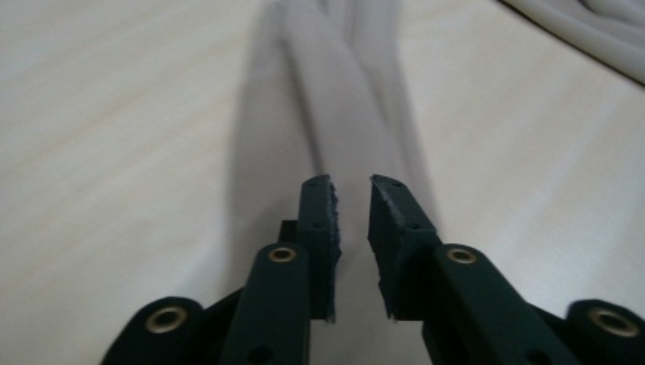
Is the surface at (x=180, y=336) more in the foreground than the blurred glove at (x=343, y=92)?
[a] No
[b] Yes
[b]
